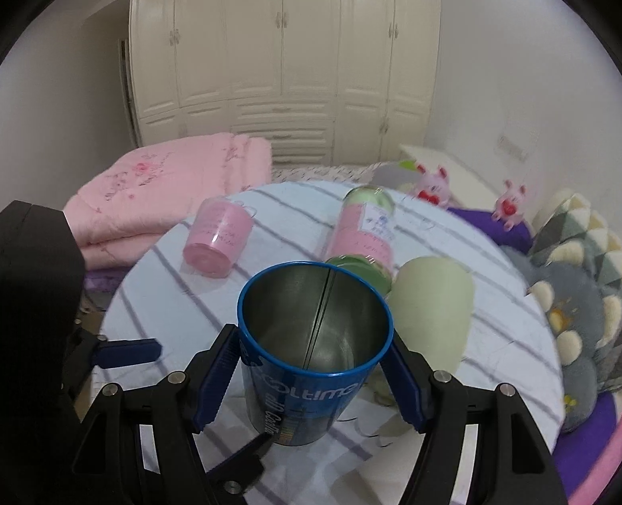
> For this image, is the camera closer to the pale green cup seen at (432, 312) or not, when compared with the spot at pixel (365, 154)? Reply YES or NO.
YES.
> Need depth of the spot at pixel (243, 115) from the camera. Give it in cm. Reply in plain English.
Its depth is about 160.6 centimeters.
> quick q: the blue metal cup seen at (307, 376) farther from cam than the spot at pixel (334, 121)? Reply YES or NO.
NO.
